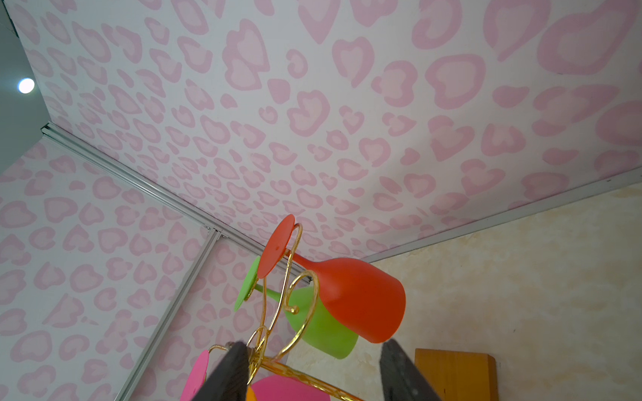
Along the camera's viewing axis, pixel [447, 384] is 36.7 cm out.
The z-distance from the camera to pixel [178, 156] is 68.1 cm.
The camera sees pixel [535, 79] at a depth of 32.3 cm.
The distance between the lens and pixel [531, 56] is 30.8 cm.
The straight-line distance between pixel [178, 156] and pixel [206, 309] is 46.3 cm.
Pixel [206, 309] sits 80.3 cm from the camera.
